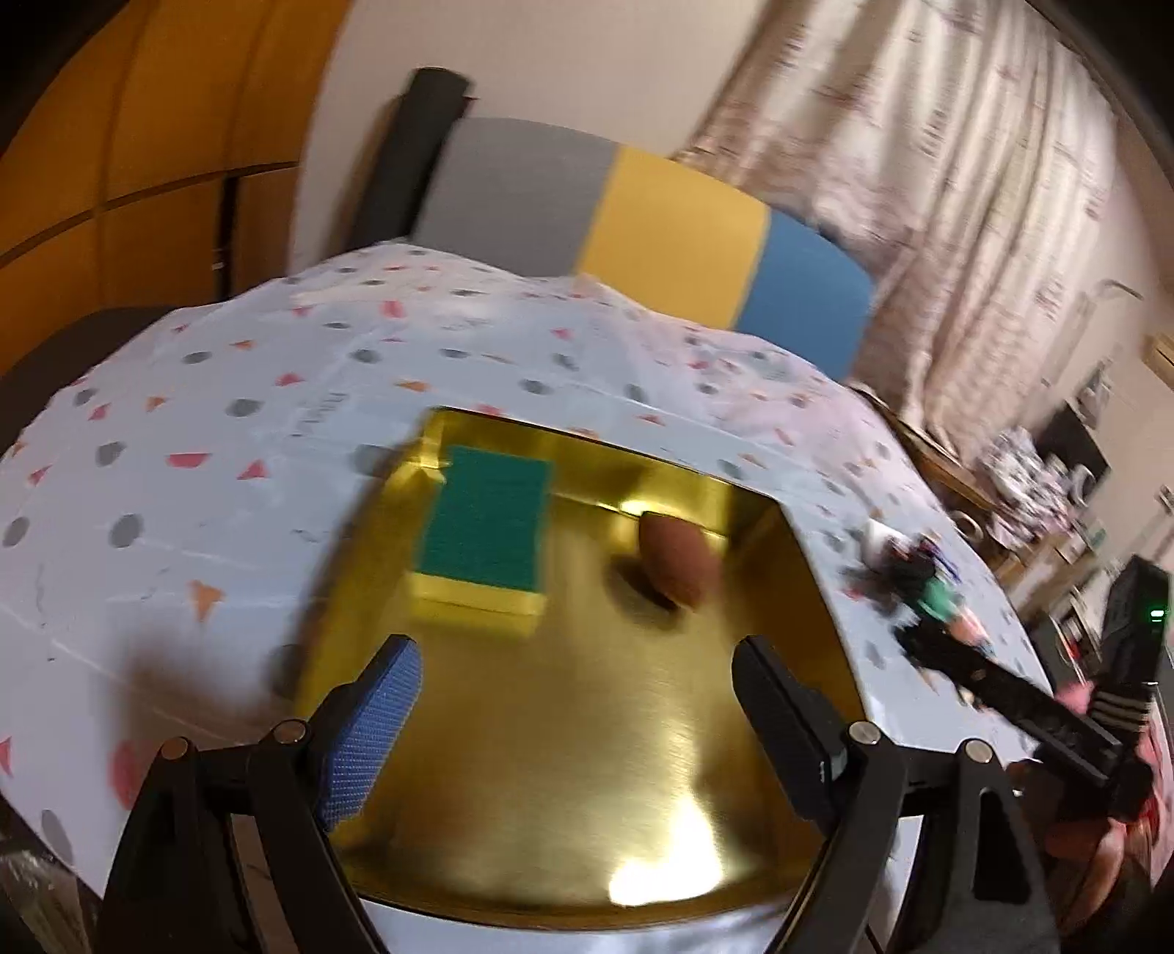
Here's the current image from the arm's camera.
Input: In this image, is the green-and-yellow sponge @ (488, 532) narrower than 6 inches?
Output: Yes.
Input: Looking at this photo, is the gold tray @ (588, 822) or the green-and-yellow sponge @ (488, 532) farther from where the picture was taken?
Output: The green-and-yellow sponge.
